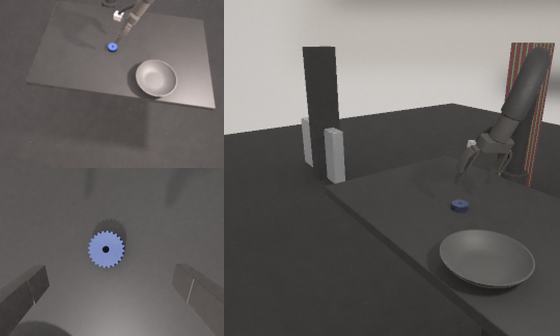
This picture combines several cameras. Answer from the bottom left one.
**At what distance from the camera does the gear at (100, 248) appear (centimeters)? Digits only.**
15.6

**How far from the camera would you say the spot at (36, 213) is (centimeters)? Digits only.**
19.2

**How far into the scene is the spot at (10, 272), counting from the camera (centimeters)? Digits only.**
19.8

**What's the depth of the spot at (223, 209) in this frame (centimeters)? Digits only.**
15.3

**What is the Euclidean distance between the spot at (10, 272) and the gear at (100, 248) (centimeters)? Digits only.**
16.8

**The spot at (129, 169) — depth (centimeters)? Digits only.**
17.1

